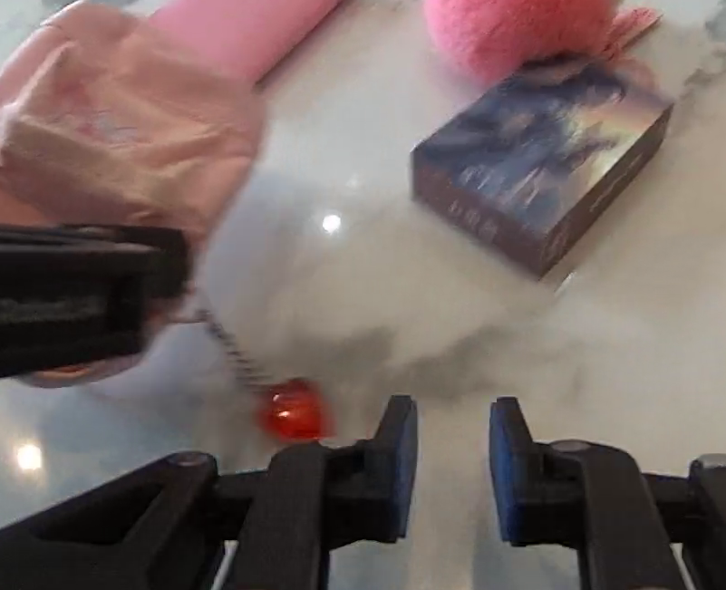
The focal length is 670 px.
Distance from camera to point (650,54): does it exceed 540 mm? no
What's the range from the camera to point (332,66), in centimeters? 28.9 cm
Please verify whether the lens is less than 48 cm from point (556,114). yes
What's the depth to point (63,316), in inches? 4.8 in
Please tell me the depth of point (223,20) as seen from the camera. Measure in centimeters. 28.6 cm
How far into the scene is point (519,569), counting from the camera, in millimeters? 167 mm
